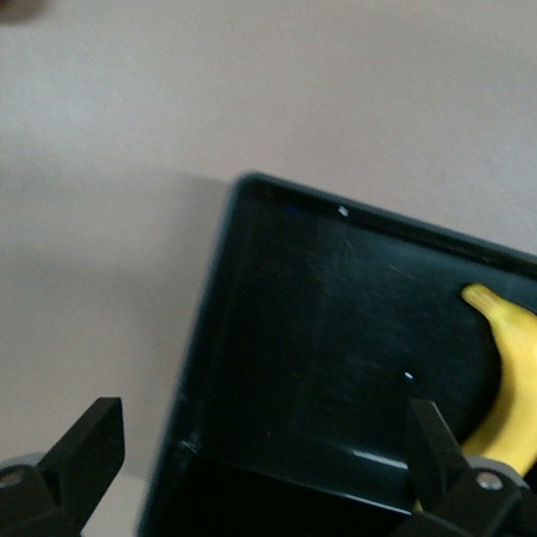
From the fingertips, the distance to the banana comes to 25.3 centimetres.
